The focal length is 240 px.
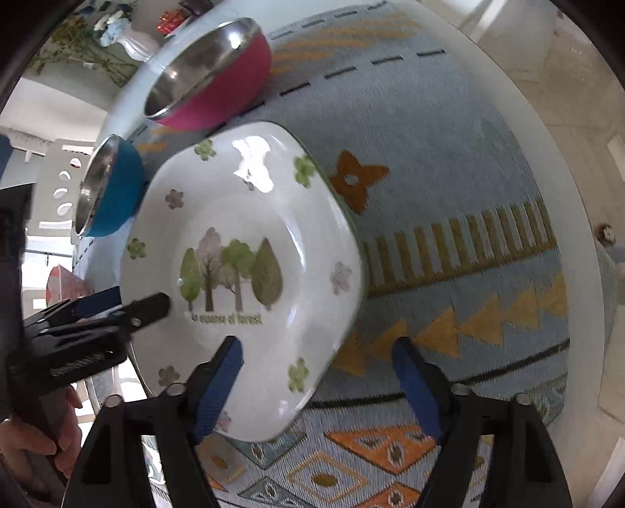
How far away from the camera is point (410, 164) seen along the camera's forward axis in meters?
0.117

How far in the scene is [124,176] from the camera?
0.544 feet

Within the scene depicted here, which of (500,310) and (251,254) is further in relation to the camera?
(251,254)

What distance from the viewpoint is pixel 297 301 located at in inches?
5.37

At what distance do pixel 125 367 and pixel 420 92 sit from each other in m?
0.376

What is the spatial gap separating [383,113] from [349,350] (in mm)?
146

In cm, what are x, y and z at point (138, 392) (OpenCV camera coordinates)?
(-19.2, 12.7, 18.9)

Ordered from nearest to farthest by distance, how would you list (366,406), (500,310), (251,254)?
(500,310)
(366,406)
(251,254)

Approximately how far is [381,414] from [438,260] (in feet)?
0.299

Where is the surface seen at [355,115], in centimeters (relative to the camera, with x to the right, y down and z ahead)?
(2.6, -10.4, 13.1)

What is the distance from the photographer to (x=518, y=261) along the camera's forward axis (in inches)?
3.73

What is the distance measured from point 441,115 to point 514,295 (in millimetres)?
114

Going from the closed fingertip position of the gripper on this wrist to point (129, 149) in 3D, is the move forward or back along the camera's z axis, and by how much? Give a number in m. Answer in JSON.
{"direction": "forward", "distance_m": 0.037}

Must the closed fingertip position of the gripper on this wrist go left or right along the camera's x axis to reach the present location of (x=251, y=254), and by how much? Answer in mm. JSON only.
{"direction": "left", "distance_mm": 41}

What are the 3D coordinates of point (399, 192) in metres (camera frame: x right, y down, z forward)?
(0.046, -0.045, 0.119)

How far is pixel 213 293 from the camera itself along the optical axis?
160 millimetres

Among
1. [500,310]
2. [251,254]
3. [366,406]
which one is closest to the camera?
[500,310]

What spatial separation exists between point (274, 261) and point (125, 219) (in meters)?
0.213

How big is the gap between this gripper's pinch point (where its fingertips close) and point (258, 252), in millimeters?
65

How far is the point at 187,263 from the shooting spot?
0.551 feet

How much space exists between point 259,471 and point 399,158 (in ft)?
0.818

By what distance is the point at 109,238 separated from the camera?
25.4cm

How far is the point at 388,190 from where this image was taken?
12.2 cm

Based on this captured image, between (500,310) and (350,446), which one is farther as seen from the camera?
(350,446)

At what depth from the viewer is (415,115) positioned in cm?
11.6

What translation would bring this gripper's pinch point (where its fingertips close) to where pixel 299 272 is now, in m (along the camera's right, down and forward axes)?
(-0.010, -0.038, 0.007)
